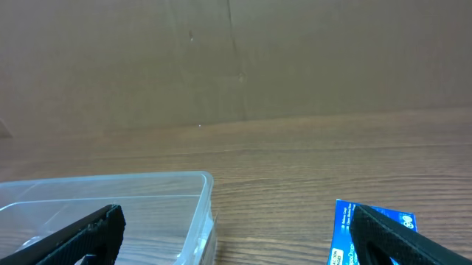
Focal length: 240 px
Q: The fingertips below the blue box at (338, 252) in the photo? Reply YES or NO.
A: NO.
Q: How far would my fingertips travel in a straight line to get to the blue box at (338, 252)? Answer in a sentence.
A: Measured from the fingertips, the blue box is 7.8 inches away.
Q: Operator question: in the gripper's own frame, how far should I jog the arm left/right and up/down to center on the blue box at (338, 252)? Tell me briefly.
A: You'd move 4.1 inches to the right and 5.5 inches down.
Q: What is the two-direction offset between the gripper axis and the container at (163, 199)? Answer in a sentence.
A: The gripper should go 3.6 inches to the left and 5.3 inches down.
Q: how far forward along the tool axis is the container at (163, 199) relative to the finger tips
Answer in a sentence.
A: The container lies ahead of the gripper tips, along the gripper axis, by 6.7 inches.
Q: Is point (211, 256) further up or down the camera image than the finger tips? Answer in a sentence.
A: Point (211, 256) is further down in the camera image.
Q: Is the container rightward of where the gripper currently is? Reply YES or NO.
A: NO
